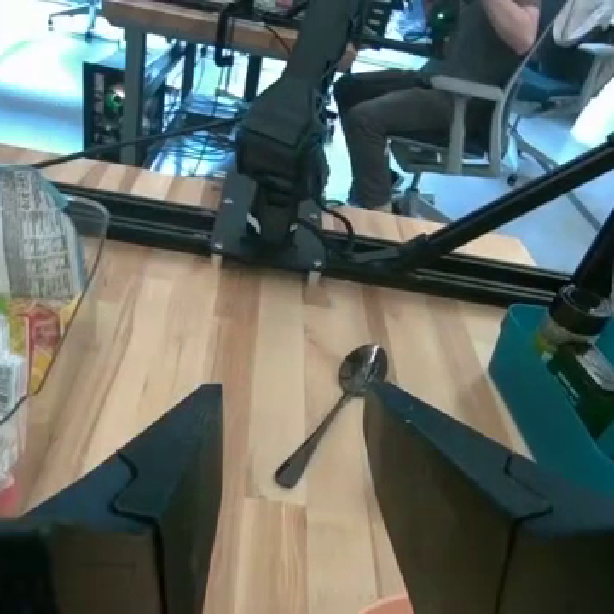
Looking down the gripper's axis, the fingertips are behind the dark utensil near (364,365) by 344mm.
The side of the gripper that the dark utensil near (364,365) is on is the right.
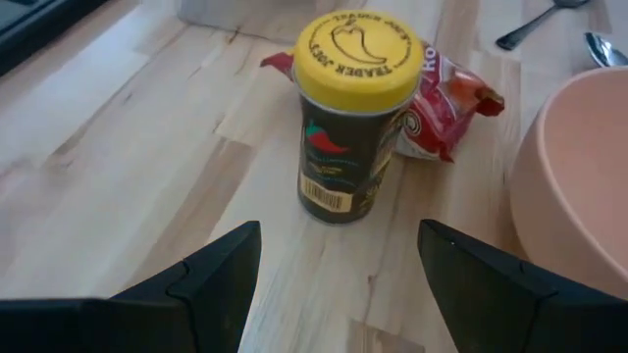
Looking down the gripper's axis, the fingertips are behind the bowl near (570,170) by 92mm.
The side of the gripper that the spoon near (511,39) is on is the right.
